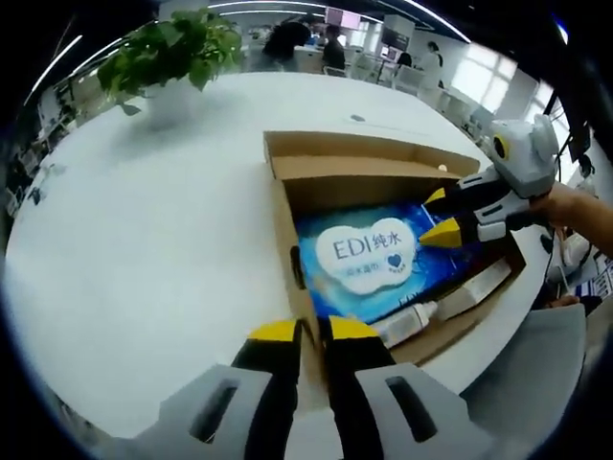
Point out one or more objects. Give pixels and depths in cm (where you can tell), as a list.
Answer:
- blue wipes pack (369,253): 19.2 cm
- potted plant (177,57)
- open cardboard box (288,278)
- flat white carton (479,282): 15.7 cm
- small white bottle (412,317): 16.3 cm

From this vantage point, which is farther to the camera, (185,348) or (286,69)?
(286,69)

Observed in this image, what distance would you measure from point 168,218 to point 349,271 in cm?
23.5

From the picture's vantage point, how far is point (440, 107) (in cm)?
336.2

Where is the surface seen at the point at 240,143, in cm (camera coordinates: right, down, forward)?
(-13.5, -15.6, 33.3)

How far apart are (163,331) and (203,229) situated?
0.129m

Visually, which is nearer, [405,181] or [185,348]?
[185,348]

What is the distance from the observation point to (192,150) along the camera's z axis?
30.6cm

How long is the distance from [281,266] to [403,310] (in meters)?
0.133

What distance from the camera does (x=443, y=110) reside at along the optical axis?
3351 millimetres

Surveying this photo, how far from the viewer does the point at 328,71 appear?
2157 millimetres

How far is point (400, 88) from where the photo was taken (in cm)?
237.4

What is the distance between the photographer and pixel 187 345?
141mm

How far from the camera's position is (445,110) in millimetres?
3312

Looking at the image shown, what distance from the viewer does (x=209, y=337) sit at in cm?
15.2

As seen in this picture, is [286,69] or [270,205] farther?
[286,69]

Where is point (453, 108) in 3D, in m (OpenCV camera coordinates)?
(3.156, -2.692, 3.156)

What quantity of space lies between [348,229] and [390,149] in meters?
0.226
